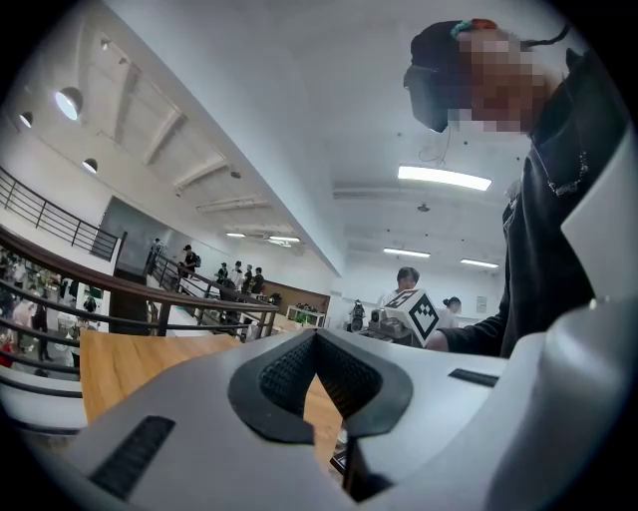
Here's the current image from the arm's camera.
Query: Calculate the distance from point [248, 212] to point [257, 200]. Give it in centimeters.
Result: They're about 76.1cm apart.
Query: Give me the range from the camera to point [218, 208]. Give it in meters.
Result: 3.858m or so.
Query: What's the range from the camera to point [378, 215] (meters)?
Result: 2.901m or so.
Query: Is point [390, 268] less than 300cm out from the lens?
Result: no
